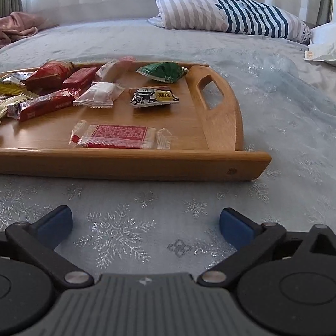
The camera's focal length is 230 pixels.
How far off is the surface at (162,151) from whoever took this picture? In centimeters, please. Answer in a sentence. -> The distance between the camera and the surface at (162,151) comes out to 16.7 cm.
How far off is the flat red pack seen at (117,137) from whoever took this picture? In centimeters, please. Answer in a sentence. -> The distance between the camera and the flat red pack seen at (117,137) comes out to 19.8 cm.
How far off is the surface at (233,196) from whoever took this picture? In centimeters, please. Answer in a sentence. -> The distance between the camera and the surface at (233,196) comes out to 17.1 cm.
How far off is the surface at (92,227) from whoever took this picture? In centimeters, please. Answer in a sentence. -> The distance between the camera and the surface at (92,227) comes out to 14.3 cm.
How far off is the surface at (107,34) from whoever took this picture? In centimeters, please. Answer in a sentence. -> The distance between the camera and the surface at (107,34) comes out to 77.2 cm.
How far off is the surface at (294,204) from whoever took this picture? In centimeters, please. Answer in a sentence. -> The distance between the camera and the surface at (294,204) comes out to 16.5 cm.
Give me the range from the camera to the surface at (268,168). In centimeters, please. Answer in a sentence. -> The surface at (268,168) has a depth from the camera of 19.6 cm.
